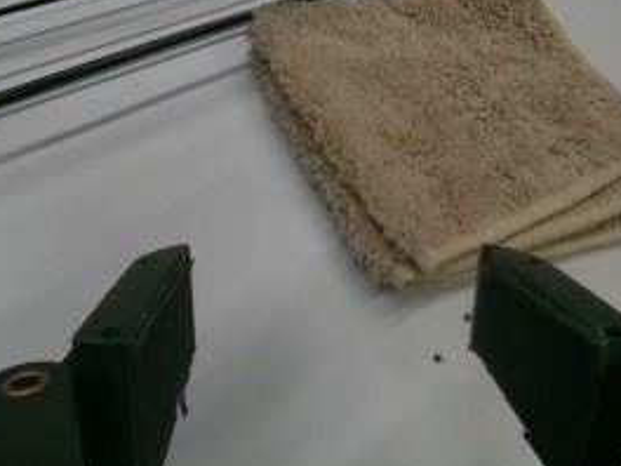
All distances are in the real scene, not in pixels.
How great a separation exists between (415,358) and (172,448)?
71mm

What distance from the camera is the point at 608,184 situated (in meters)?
0.180

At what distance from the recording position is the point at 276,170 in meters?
0.181

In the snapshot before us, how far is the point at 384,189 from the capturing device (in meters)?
0.161

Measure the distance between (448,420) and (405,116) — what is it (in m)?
0.103

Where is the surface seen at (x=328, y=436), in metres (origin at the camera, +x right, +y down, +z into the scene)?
(0.004, 0.053, 0.132)

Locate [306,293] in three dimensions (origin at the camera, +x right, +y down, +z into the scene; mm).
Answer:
(-1, 18, 155)

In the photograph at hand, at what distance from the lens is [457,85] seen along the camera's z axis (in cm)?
19.7

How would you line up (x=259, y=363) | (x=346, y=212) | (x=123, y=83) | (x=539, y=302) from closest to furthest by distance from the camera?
(x=539, y=302)
(x=259, y=363)
(x=346, y=212)
(x=123, y=83)

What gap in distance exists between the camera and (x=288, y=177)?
0.180 m

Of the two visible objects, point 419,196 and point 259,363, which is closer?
point 259,363

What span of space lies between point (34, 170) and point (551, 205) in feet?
0.556

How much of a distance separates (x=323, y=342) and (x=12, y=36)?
0.172 metres

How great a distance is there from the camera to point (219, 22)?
21.8cm

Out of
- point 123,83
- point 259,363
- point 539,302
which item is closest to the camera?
point 539,302

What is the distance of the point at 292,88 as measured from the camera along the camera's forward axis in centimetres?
17.9

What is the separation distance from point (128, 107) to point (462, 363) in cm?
14.5

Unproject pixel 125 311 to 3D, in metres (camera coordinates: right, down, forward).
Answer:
(-0.027, 0.012, 0.074)

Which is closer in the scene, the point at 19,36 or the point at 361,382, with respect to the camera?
the point at 361,382

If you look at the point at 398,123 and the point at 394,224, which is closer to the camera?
the point at 394,224

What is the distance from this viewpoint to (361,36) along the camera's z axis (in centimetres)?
20.2

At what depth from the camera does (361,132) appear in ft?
0.559
